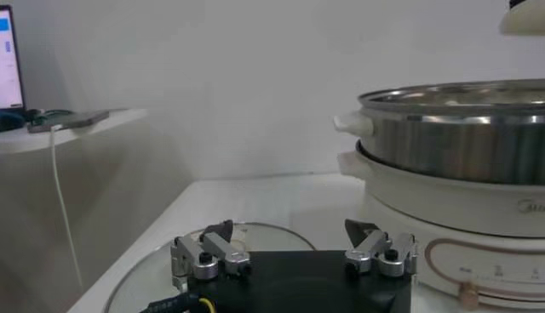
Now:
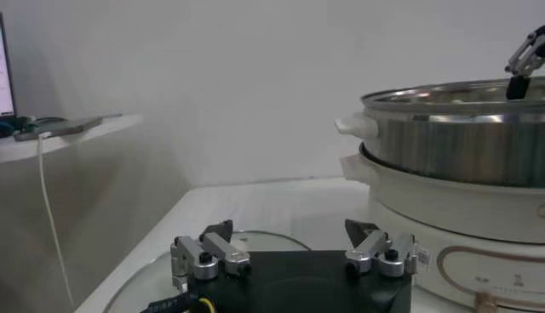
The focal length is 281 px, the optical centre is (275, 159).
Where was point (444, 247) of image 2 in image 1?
[431, 240]
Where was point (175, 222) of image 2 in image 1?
[177, 215]
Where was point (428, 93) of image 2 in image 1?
[424, 94]
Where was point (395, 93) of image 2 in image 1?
[392, 92]
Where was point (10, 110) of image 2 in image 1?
[19, 102]
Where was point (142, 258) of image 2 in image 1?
[147, 247]
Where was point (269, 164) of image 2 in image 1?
[270, 159]
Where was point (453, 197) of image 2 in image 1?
[441, 193]
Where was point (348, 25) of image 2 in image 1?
[350, 25]
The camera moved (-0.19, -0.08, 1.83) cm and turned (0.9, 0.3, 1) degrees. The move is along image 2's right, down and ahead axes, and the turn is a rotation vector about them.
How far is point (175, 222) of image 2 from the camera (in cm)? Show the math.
In image 1: (177, 215)
Lens distortion: small
Corrected for the turn = (177, 215) rotated by (-0.9, -0.3, -1) degrees = (176, 221)
Disparity in x = 176 - 175 = 1 px, too small to triangulate
Estimated depth ≈ 56.1 cm
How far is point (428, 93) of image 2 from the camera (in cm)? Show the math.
In image 1: (424, 94)
Lens distortion: small
Corrected for the turn = (424, 94) rotated by (-0.9, -0.3, -1) degrees = (420, 96)
Disparity in x = 420 - 428 = -8 px, too small to triangulate
Estimated depth ≈ 46.2 cm
